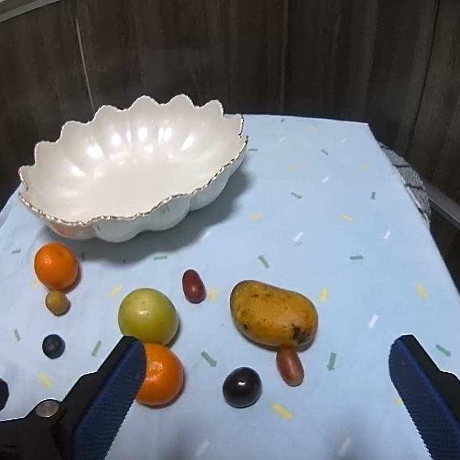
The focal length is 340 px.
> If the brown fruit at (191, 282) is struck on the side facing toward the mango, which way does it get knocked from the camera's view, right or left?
left
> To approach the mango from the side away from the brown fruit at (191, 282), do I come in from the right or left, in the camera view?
right
